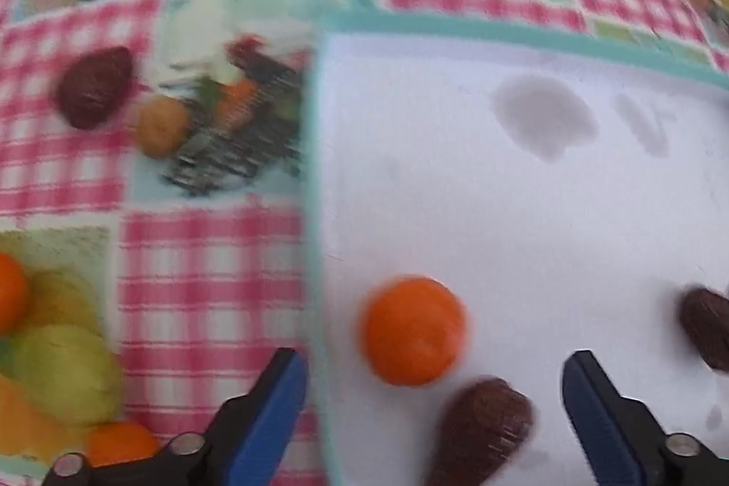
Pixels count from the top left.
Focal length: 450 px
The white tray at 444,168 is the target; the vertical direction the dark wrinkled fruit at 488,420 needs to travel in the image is up.
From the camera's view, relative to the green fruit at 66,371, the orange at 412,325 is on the right.
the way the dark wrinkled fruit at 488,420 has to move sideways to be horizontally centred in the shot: left.
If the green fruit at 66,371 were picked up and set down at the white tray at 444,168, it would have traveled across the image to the right.
